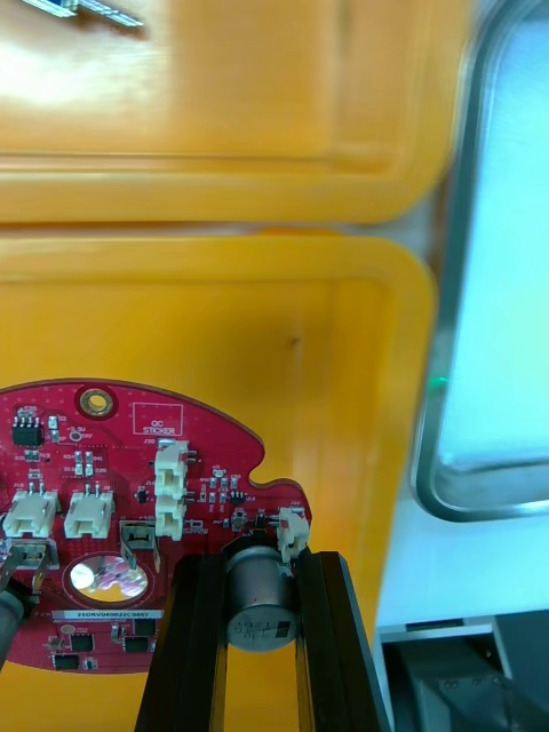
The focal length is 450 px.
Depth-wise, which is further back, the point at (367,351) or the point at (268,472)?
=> The point at (268,472)
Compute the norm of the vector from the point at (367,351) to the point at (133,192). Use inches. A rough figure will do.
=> 4 in
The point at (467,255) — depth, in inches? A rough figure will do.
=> 9 in
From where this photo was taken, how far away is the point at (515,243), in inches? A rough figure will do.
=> 9 in
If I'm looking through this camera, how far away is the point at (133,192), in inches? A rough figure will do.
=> 5 in
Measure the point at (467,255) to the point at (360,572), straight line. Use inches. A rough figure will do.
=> 6 in
